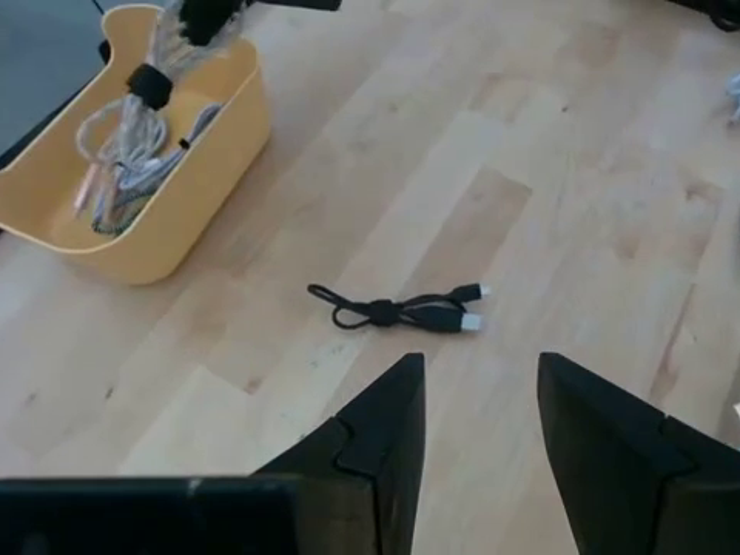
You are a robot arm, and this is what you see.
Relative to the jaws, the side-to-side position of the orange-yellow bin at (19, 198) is 31 centimetres left.
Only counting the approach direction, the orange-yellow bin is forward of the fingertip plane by 26 centimetres.
